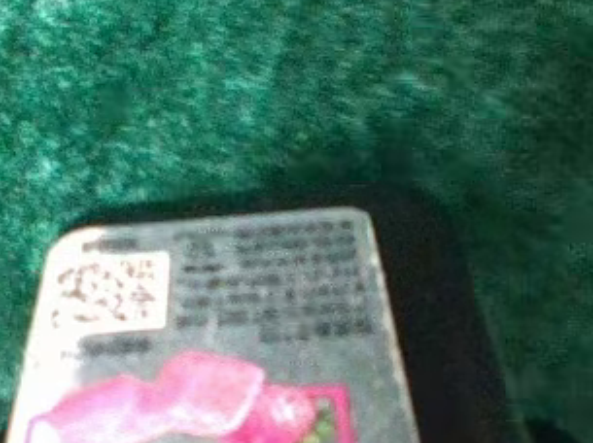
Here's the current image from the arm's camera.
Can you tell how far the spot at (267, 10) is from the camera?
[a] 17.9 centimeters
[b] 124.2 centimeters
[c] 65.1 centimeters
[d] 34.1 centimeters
a
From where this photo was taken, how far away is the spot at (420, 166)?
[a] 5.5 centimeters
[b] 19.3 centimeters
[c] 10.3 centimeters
b
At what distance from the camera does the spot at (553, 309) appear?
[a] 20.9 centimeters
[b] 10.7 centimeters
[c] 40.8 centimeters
a
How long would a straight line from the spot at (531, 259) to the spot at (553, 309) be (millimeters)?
11 millimeters
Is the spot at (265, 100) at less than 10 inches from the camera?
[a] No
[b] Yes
b
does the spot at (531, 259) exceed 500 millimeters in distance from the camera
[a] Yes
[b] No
b
